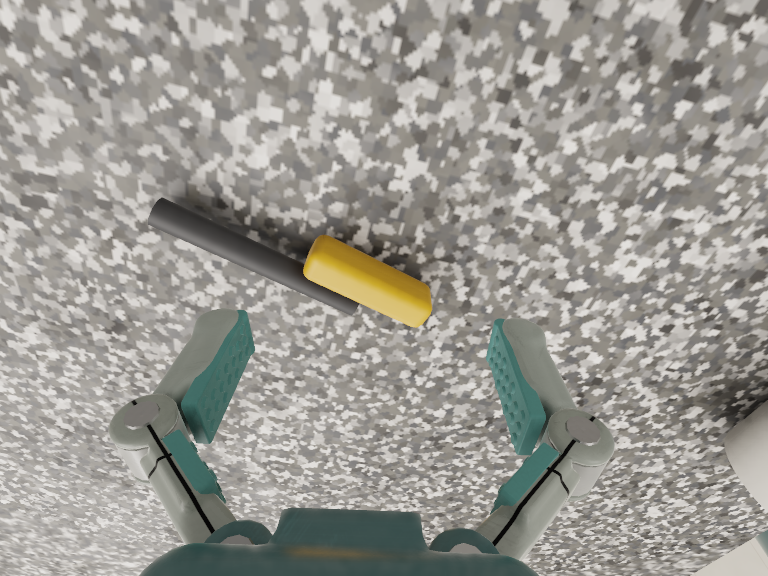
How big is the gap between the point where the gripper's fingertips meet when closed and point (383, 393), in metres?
0.112

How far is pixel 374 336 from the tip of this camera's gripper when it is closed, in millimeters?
79

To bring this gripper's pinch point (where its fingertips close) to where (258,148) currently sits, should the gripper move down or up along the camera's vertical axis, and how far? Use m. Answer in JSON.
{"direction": "up", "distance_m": 0.064}

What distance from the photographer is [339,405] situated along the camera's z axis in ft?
0.749

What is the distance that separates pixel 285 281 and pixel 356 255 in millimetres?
30

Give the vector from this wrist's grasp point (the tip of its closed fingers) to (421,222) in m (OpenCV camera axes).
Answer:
(0.019, -0.040, 0.043)

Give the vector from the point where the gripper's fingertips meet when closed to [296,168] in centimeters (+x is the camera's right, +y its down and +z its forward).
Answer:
(-2.9, -5.8, 3.2)

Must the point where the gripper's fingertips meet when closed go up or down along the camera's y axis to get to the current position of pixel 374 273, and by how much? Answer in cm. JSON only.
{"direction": "up", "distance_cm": 1.9}

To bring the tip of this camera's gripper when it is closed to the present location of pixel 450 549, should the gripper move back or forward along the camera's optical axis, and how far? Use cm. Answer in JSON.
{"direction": "back", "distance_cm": 5.6}

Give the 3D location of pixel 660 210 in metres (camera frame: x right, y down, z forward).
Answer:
(0.108, -0.030, 0.157)

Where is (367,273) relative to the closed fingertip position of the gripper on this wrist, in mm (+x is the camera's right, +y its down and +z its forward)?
(-3, -19, 38)

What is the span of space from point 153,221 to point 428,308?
109 mm

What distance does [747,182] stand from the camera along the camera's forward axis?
0.492 ft

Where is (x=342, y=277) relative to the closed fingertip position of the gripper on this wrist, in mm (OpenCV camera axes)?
(-12, -17, 35)

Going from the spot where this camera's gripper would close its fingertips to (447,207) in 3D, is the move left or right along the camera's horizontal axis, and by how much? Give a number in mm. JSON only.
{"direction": "right", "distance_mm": 29}

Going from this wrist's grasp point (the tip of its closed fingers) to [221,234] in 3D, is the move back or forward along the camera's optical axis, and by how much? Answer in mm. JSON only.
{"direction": "forward", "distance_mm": 34}

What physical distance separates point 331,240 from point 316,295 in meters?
0.023

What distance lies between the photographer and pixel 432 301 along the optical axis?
18.5 cm

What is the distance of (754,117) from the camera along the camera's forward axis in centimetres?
13.7

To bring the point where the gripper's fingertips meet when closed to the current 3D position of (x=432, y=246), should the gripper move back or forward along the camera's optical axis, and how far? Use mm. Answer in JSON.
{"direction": "forward", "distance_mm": 49}
